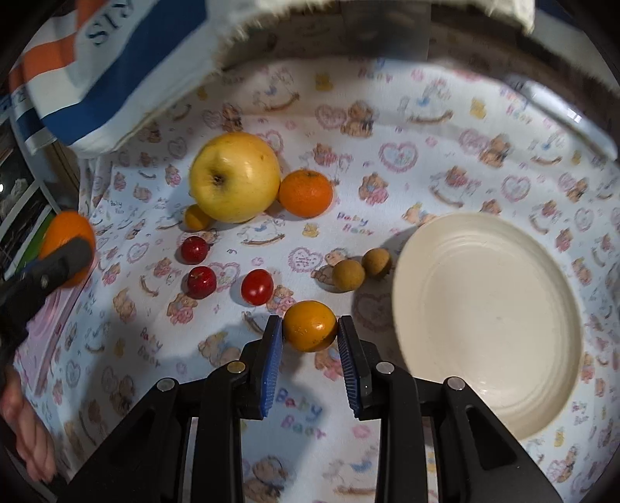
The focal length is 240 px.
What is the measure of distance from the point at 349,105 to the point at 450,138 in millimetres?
93

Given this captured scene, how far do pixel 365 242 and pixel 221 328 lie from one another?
0.456 feet

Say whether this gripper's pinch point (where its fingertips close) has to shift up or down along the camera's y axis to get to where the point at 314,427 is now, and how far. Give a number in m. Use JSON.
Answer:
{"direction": "down", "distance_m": 0.065}

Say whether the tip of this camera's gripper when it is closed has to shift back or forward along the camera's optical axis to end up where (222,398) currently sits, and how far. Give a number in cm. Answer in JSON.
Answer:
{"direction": "back", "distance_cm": 6.9}

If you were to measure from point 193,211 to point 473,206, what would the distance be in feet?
0.946

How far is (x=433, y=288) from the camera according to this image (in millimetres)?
160

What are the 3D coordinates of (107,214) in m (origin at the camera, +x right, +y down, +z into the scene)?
(-0.376, -0.087, 0.316)

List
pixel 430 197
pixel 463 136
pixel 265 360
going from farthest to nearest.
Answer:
pixel 430 197 > pixel 463 136 > pixel 265 360

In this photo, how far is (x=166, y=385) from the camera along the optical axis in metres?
0.061

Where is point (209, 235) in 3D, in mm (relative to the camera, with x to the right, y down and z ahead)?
(-103, -26, 228)

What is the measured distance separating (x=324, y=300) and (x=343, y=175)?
129mm

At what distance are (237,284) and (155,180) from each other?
0.781ft

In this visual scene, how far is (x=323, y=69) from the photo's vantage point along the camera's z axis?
0.490ft

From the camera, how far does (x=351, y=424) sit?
11.8 centimetres

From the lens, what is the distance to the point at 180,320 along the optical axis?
171mm

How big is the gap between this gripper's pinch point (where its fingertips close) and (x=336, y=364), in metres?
0.037

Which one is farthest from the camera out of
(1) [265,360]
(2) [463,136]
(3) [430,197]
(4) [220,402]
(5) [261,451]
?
(3) [430,197]

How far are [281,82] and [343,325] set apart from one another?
0.200 metres

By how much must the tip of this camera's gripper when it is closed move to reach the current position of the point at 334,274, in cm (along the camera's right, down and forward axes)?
(1.7, -2.7, 3.9)

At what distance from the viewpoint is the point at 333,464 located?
0.336ft

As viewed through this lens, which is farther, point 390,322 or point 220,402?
point 390,322

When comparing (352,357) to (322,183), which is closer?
(352,357)

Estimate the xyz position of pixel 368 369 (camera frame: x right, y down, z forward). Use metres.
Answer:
(0.021, 0.038, 0.076)

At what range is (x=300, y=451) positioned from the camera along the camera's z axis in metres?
0.109

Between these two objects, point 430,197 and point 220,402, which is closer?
point 220,402

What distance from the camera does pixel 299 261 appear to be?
0.198 meters

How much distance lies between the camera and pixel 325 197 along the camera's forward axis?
210mm
